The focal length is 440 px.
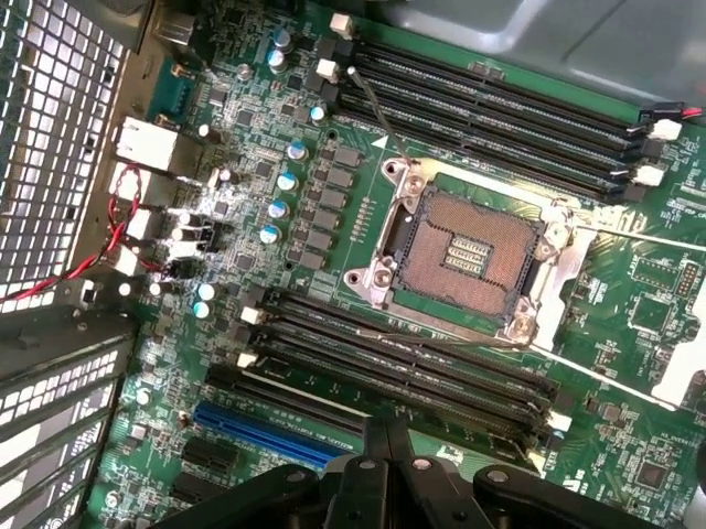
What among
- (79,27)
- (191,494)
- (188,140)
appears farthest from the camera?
(191,494)

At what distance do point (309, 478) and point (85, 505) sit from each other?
0.667ft

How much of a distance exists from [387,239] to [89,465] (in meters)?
0.191

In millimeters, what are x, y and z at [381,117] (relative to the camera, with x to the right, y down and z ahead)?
(13, -70, 200)

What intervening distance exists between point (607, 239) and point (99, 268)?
0.239 meters

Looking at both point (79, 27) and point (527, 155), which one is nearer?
point (79, 27)

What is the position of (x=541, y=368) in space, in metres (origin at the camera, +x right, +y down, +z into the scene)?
(0.092, 0.048, 0.210)

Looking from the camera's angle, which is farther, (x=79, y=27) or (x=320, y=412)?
(x=320, y=412)

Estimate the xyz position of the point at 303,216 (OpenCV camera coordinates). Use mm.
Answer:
(-23, -26, 212)

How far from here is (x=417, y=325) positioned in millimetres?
213

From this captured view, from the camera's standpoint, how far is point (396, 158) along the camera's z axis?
208mm

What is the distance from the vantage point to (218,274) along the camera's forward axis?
21.7 centimetres

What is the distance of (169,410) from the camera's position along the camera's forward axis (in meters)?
0.223

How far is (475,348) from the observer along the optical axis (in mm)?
211

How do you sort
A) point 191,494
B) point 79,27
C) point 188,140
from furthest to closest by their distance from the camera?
point 191,494 > point 188,140 > point 79,27

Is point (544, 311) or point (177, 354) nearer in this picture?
point (544, 311)

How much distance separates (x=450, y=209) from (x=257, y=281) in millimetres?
100

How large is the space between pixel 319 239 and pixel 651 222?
15.7 cm

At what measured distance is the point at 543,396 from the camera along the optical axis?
0.203 m

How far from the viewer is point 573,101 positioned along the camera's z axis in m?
0.199

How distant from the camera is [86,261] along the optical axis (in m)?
0.184

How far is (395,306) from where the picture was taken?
0.211 metres

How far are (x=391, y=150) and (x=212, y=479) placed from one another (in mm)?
190
